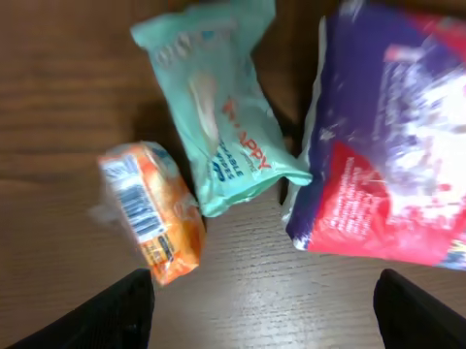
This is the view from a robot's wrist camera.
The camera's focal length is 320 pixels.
1. How far must you still advance to be level with the mint-green packet seen at (223, 108)? I need it in mm. Digits only.
94
2. How much should the hand move in the plane normal to the approach direction to point right at the mint-green packet seen at (223, 108)? I need it in mm.
left 20 / up 31
3. How far left/right must the TCP travel to sit in line with the small orange packet seen at (149, 213)? I need it in mm.
left 59
4. What's the depth to the small orange packet seen at (149, 213)? I need it in mm. Digits only.
165
